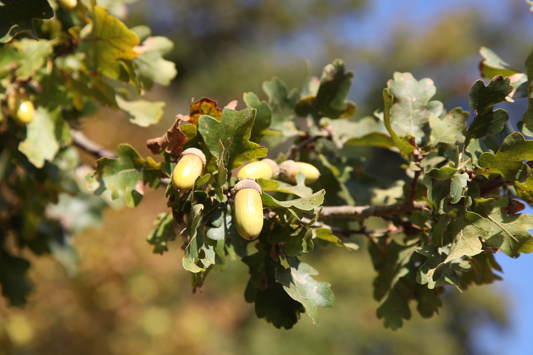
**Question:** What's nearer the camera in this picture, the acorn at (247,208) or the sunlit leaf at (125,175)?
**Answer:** Between the acorn at (247,208) and the sunlit leaf at (125,175), the one more in the foreground is the acorn.

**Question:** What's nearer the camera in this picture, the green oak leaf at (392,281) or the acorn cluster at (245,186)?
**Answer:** Between the green oak leaf at (392,281) and the acorn cluster at (245,186), the one more in the foreground is the acorn cluster.

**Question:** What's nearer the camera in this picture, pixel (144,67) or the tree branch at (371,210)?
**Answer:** Between pixel (144,67) and the tree branch at (371,210), the one more in the foreground is the tree branch at (371,210).

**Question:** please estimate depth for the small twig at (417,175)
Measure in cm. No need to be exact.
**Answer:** The small twig at (417,175) appears at a camera distance of 30cm.

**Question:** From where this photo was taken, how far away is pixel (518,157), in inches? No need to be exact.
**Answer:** From the lens, pixel (518,157) is about 10in away.

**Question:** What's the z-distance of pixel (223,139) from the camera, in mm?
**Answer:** In this image, the depth of pixel (223,139) is roughly 276mm.

